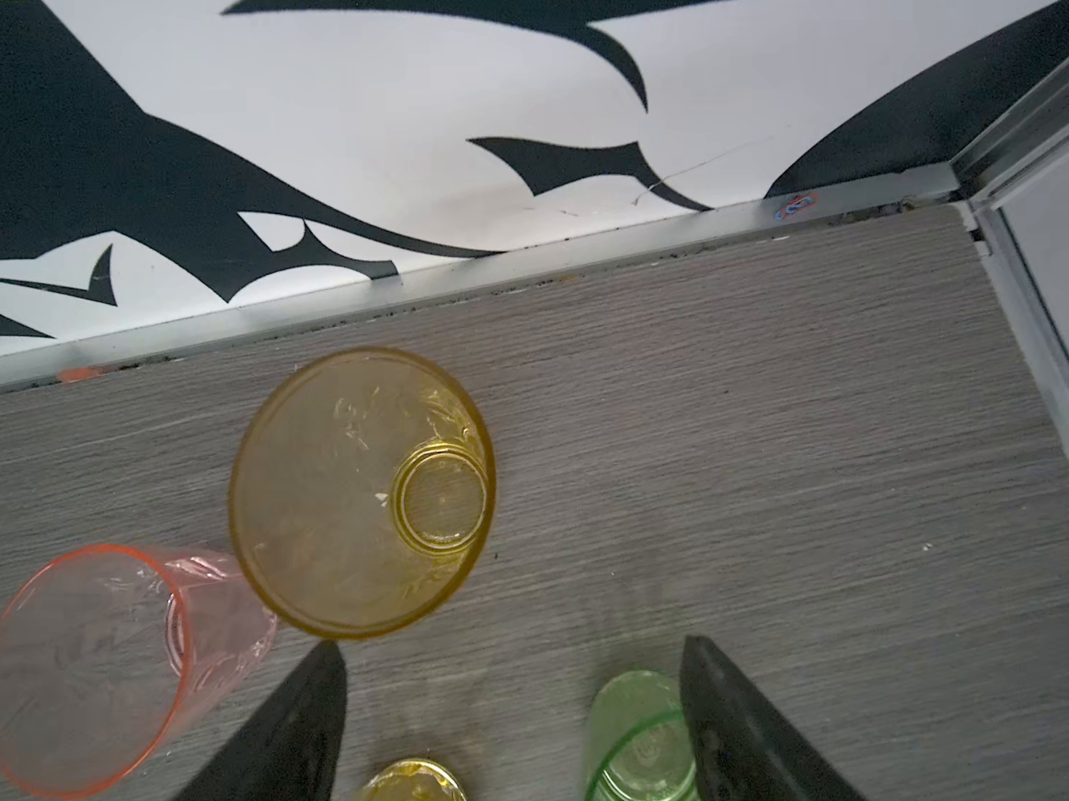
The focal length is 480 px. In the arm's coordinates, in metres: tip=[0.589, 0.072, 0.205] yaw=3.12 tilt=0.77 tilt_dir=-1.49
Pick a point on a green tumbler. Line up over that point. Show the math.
Green tumbler: at (638, 758)
Going straight down, the gripper lands at: (542, 580)
Error right in the picture: about 0.048 m
Error up in the picture: about -0.081 m
Picture right, in the arm's axes = (cos(yaw), sin(yaw)) = (cos(3.12), sin(3.12)) = (-1.000, 0.022)
Picture up, in the arm's axes = (-sin(yaw), cos(yaw)) = (-0.022, -1.000)
Move = error right * picture right + error up * picture up = 0.048 * (-1.000, 0.022) + (-0.081) * (-0.022, -1.000) = (-0.046, 0.082) m
Goal = tip + move = (0.589, 0.072) + (-0.046, 0.082) = (0.543, 0.154) m
Length of the move = sqrt((-0.046)^2 + 0.082^2) = 0.094 m
Lined up already (within 0.02 m)? 0.094 >= 0.02, so no
